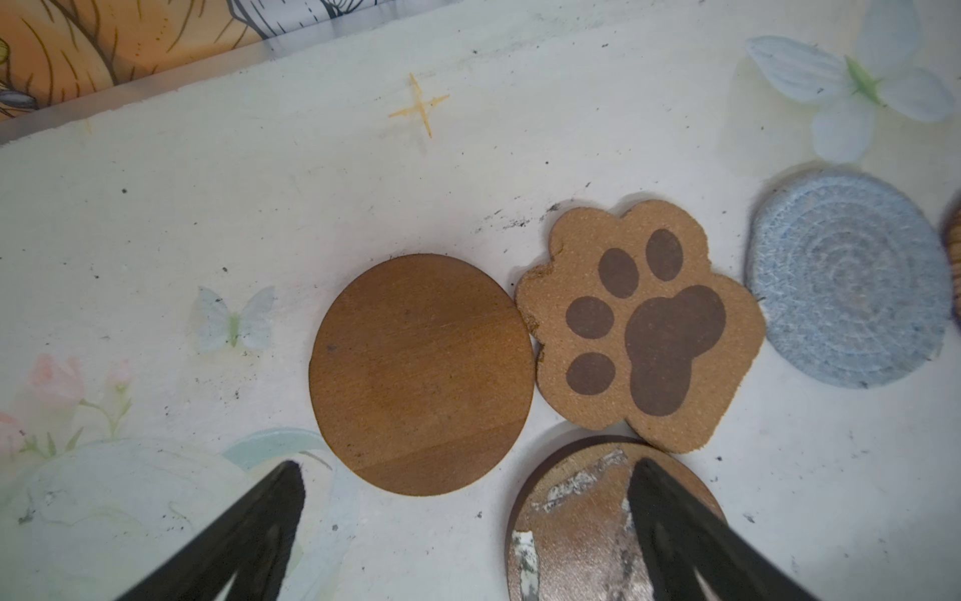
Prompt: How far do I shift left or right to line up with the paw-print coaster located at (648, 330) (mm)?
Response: right by 95 millimetres

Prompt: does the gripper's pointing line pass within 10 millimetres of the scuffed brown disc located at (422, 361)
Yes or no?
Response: no

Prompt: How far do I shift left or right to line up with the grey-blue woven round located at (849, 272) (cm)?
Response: right by 20.3 centimetres

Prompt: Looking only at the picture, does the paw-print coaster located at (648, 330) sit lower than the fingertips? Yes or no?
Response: no

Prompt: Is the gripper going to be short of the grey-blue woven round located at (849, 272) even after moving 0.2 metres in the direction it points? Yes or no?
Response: no

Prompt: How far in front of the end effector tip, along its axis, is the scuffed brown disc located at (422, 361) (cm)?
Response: 7.4 centimetres

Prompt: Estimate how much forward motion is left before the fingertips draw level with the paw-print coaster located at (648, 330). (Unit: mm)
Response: 84 millimetres

